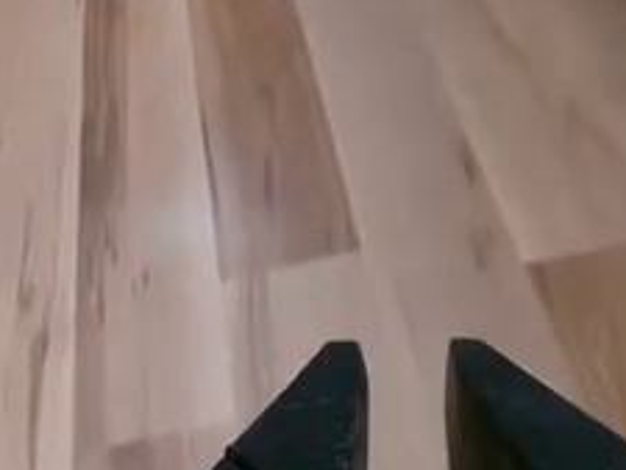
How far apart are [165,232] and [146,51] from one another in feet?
0.34

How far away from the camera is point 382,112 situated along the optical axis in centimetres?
31.6

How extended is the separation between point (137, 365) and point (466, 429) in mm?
177

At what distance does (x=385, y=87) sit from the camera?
1.065 feet

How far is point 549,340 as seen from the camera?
0.799 feet

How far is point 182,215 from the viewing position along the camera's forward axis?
29.4 centimetres

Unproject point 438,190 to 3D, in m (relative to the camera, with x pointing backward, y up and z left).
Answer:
(-0.287, 0.014, -0.040)

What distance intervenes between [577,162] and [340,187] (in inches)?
2.99

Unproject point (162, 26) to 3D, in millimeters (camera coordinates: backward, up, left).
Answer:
(-371, 86, 62)

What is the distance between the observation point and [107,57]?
14.20 inches

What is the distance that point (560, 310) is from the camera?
249 mm

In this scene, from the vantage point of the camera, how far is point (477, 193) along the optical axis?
0.28m

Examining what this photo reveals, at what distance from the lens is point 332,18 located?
359mm

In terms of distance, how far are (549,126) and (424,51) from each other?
0.06 metres

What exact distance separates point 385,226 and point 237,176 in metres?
0.06

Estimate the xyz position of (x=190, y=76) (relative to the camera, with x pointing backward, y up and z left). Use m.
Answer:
(-0.345, 0.061, 0.046)

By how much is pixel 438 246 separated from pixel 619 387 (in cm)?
6.8

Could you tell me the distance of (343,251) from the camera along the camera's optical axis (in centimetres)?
27.5
